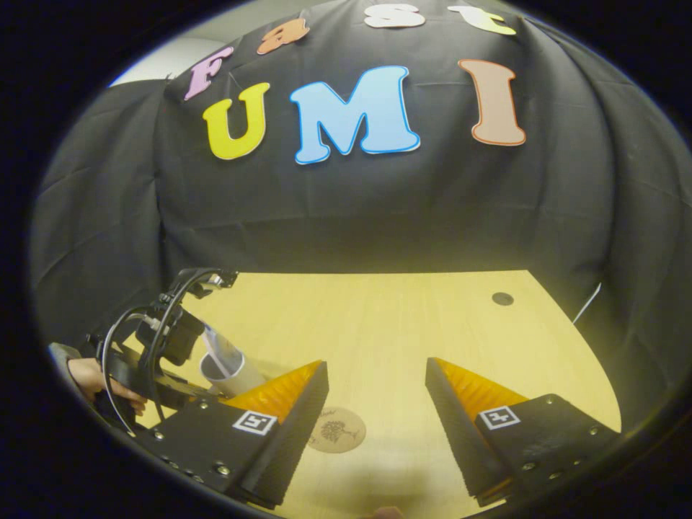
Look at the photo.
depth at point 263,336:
424 mm
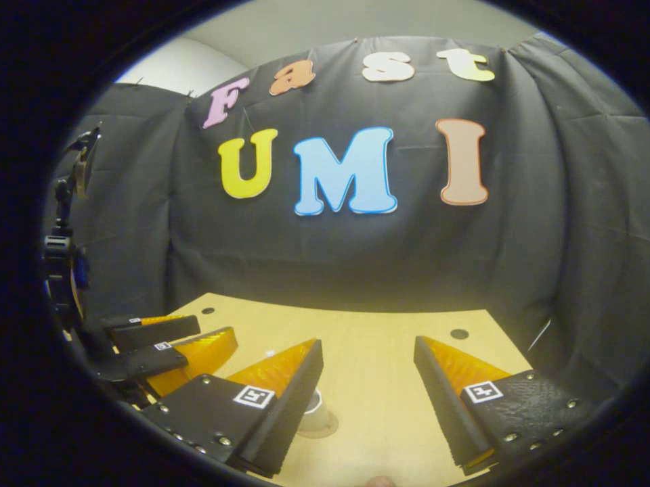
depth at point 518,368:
236 mm
